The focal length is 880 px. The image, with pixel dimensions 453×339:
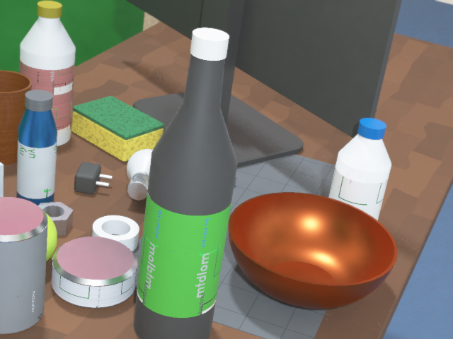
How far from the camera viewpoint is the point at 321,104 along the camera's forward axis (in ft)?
3.534

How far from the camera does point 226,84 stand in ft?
3.945

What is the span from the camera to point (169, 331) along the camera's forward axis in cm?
81.4

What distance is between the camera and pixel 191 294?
797mm

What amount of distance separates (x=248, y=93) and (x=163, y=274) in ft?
2.157

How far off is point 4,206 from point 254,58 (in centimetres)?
46.8

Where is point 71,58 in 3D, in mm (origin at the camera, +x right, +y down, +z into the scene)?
(-197, -141, 1115)

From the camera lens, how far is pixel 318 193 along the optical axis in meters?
1.137

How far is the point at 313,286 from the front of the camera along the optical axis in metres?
0.846

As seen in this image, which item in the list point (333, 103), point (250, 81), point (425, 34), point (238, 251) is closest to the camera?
point (238, 251)

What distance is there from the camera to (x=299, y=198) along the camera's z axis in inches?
39.40

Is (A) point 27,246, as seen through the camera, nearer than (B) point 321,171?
Yes

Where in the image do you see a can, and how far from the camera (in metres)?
(94, 272), 0.860 metres

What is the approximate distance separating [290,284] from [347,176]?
0.189 meters

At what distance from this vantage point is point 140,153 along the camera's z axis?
3.502 feet

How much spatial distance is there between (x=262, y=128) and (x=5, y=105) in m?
0.383

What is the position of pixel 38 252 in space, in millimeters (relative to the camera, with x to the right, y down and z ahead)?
(-169, 75, 791)

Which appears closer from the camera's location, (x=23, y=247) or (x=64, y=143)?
(x=23, y=247)
